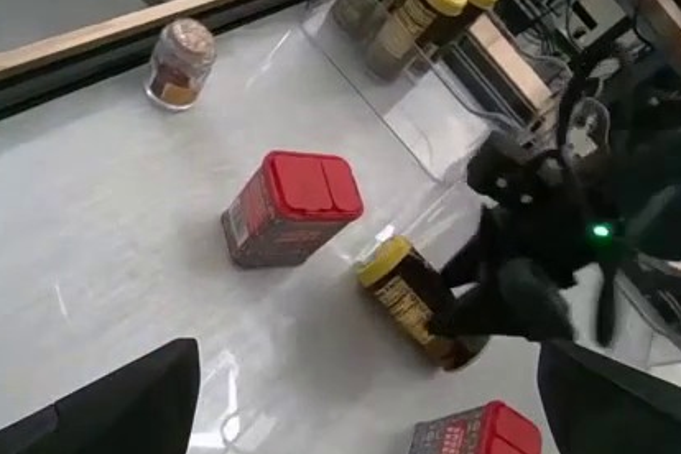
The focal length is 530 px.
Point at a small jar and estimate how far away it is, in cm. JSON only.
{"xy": [185, 48], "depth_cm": 36.4}
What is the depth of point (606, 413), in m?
0.084
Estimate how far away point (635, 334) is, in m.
0.609
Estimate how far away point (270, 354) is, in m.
0.368
